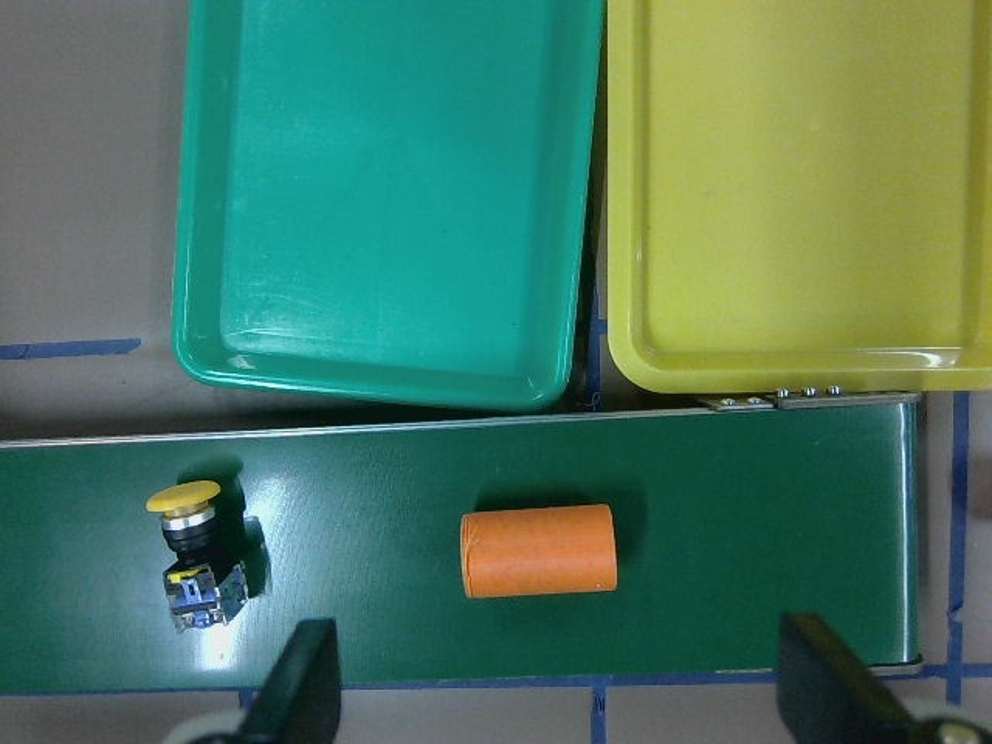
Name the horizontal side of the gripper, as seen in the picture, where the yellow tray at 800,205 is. right
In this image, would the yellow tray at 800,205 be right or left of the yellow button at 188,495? right
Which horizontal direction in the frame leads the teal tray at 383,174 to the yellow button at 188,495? left
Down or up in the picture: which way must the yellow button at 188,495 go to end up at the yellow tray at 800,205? up
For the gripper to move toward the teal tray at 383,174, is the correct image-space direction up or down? up
